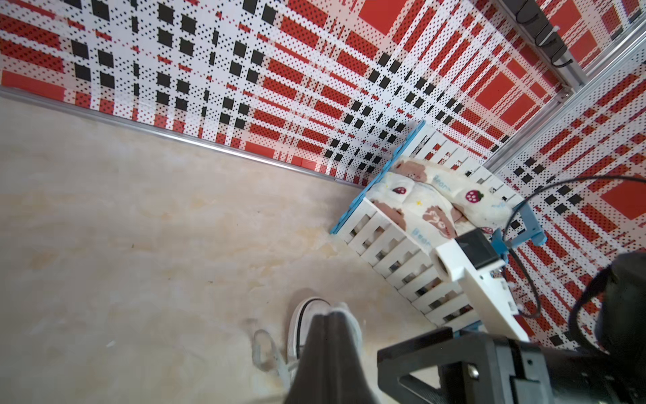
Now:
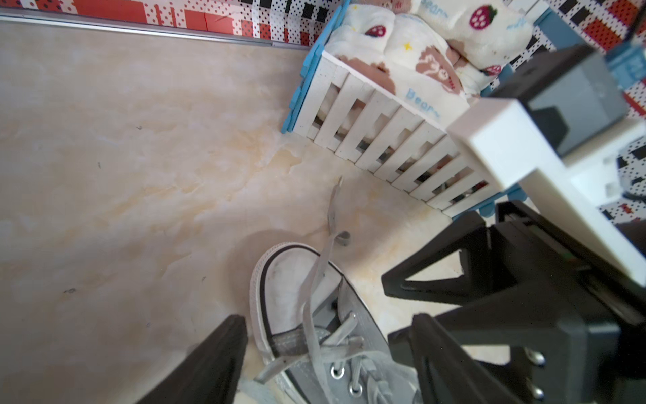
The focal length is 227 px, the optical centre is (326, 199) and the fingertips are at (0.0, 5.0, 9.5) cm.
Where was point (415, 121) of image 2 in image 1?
[415, 248]
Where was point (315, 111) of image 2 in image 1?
[353, 226]
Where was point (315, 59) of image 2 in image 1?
[359, 200]
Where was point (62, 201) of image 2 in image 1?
[219, 237]
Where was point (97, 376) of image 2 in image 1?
[209, 330]
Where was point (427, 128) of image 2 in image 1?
[422, 254]
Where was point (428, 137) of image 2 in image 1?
[424, 261]
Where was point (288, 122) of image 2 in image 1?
[334, 228]
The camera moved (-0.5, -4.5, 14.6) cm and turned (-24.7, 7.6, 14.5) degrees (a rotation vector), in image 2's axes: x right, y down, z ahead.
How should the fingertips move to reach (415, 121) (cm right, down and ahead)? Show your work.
In image 1: (415, 248)
Lens distortion: small
With the camera's turn undone = (415, 248) rotated by (24.7, -7.6, -14.5) degrees = (380, 130)
Parallax in x = 380 − 415 = -35 px
Pixels from centre = 380 − 326 = 54 px
Depth = (focal length × move right − pixels from centre × move ahead) ÷ parallax = (227 × (-0.5) − 54 × 14.6) ÷ (-35) = (-113.5 − 788.4) ÷ (-35) = -901.9 ÷ (-35) = 25.8 cm
Right of the camera ≈ 10.1 cm
Down from the camera ≈ -8.3 cm
From the fingertips = (right, down, depth) − fingertips = (10.1, -8.3, 25.8) − (0.0, 5.0, 9.5) = (10.1, -13.3, 16.3) cm
Is that point where the fingertips would close? no
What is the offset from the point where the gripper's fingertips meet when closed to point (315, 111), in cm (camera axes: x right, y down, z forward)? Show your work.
In image 1: (353, 226)
Lens distortion: small, but non-square pixels can throw off triangulation
Depth by eye ≈ 26.9 cm
Right of the camera ≈ -1.3 cm
Down from the camera ≈ -9.8 cm
From the fingertips = (right, down, depth) − fingertips = (-1.3, -9.8, 26.9) − (0.0, 5.0, 9.5) = (-1.3, -14.8, 17.4) cm
Is that point where the fingertips would close? no
